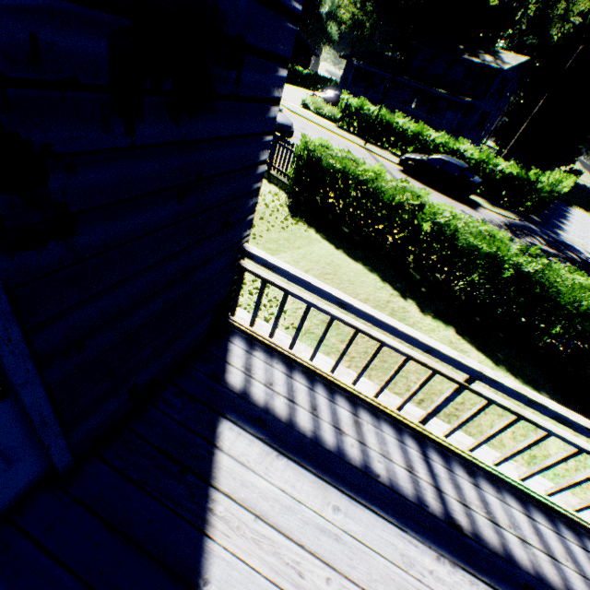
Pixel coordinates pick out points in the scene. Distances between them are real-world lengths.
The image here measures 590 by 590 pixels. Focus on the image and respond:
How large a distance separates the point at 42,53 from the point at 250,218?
1.90 m

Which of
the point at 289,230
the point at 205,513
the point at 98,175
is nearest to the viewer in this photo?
the point at 98,175

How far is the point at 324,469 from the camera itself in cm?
257

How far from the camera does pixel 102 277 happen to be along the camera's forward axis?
1497mm

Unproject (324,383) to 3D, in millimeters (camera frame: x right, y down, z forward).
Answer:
(321, 984, 3262)

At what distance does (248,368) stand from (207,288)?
39.8 inches

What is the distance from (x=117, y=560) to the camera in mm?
1806

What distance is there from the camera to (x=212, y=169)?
1880mm

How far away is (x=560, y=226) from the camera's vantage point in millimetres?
20469

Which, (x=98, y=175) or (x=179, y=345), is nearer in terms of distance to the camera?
(x=98, y=175)

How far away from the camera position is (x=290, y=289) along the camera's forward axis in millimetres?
2916

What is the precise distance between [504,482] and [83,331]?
3892 millimetres

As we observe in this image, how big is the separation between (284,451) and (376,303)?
4487 mm

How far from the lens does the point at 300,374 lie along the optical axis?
3266mm

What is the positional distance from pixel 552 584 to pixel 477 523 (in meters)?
0.64

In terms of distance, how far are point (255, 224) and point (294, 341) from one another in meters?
5.09

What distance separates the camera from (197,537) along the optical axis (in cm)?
199

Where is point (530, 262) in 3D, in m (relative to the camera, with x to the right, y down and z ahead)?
(4.93, -0.69, 6.18)

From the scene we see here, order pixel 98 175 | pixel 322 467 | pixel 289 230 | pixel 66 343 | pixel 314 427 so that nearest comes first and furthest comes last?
pixel 98 175
pixel 66 343
pixel 322 467
pixel 314 427
pixel 289 230

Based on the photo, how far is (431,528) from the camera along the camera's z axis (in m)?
2.46

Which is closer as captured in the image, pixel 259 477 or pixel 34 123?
pixel 34 123

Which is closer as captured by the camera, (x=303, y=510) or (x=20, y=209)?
(x=20, y=209)

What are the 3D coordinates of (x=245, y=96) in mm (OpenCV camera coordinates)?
(-306, -1231, 1828)
